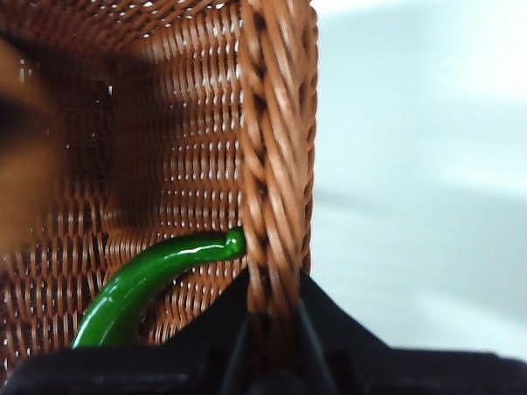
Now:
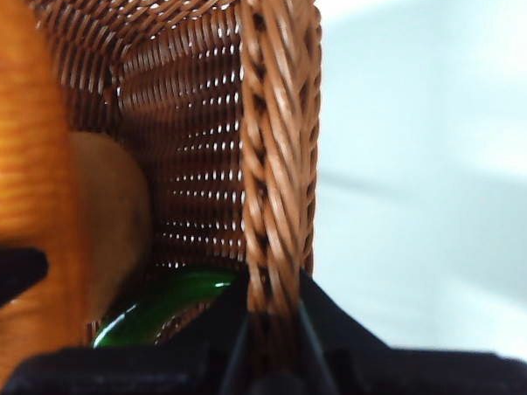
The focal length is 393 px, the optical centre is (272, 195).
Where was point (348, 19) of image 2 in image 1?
hidden
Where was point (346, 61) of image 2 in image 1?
hidden
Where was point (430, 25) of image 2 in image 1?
[352, 59]
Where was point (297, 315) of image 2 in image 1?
on the gripper
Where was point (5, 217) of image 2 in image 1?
out of view
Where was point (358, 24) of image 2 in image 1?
hidden
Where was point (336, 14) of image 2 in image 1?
hidden
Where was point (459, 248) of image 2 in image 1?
[377, 264]
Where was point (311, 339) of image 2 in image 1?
on the gripper
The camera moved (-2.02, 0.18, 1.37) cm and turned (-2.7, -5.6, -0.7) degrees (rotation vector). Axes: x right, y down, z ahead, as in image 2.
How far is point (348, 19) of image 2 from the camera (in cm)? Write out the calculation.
In image 1: hidden, so can't triangulate
Depth by eye ≈ 33.7 cm
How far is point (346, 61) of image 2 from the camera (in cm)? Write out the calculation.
In image 1: hidden, so can't triangulate
Depth by eye ≈ 32.9 cm
